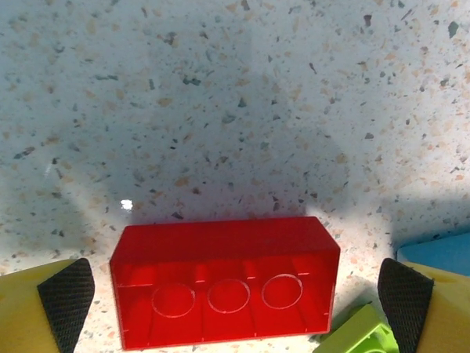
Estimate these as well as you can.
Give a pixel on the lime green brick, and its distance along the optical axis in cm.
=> column 361, row 333, 11.2 centimetres
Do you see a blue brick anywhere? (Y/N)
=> Y
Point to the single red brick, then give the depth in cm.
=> column 224, row 290, 8.8 centimetres
